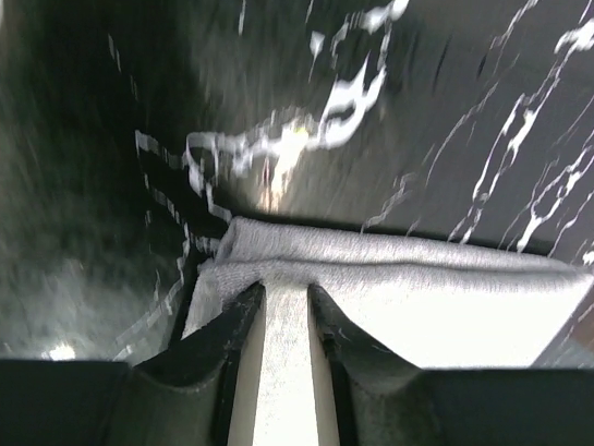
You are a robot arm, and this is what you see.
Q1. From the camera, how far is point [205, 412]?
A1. Close to 7 cm.

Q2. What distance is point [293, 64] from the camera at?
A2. Point [293, 64] sits about 11 cm away.

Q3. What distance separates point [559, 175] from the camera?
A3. I'd say 21 cm.

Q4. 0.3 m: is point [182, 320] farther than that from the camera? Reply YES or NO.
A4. NO

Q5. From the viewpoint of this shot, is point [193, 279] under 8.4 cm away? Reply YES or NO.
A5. NO

